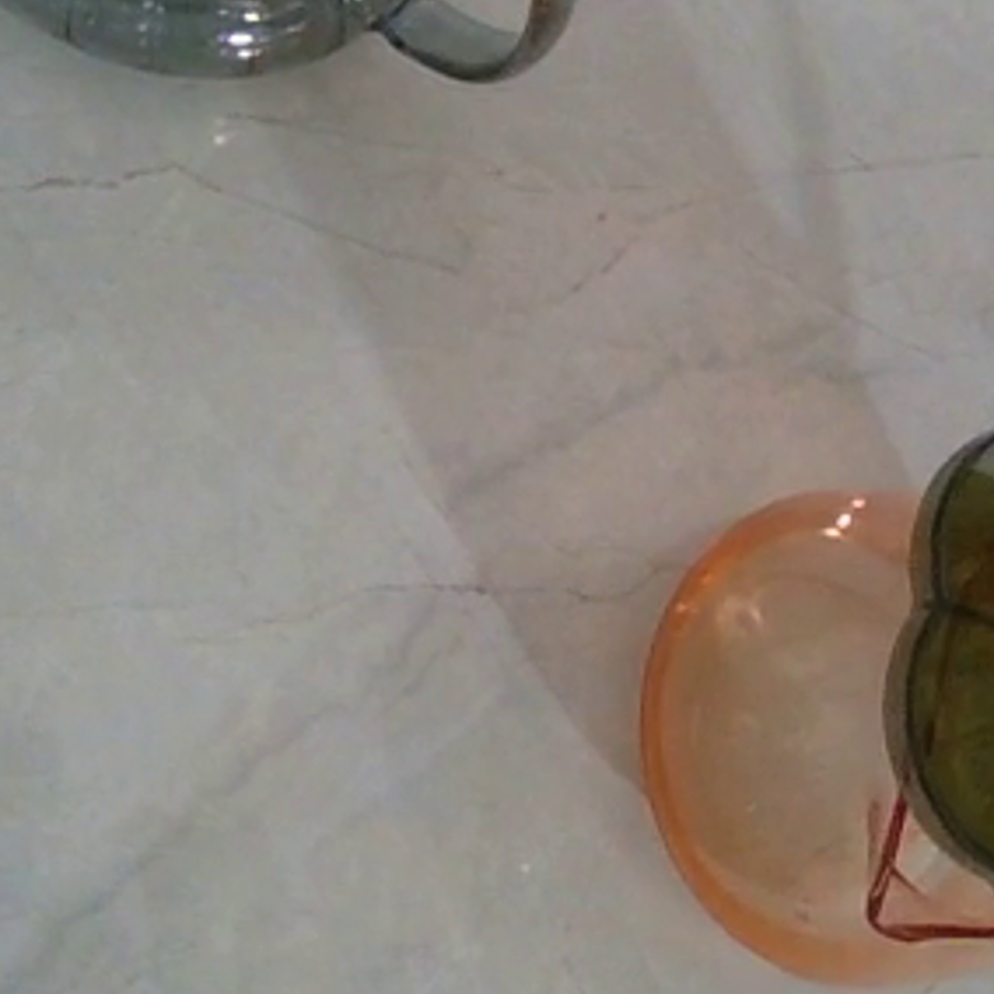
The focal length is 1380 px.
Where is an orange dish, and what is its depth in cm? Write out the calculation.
Pixel: (736, 701)
Endpoints: (748, 516), (857, 987)
Size in pixels = sqrt((857 - 748)**2 + (987 - 516)**2) = 483 px
Real size ~ 10.4 cm
Depth = focal length * real size / size in pixels = 1380 * 10.4 / 483 = 29.7 cm
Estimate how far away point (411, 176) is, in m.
0.289
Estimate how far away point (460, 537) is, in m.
0.279
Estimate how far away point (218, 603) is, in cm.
25.7
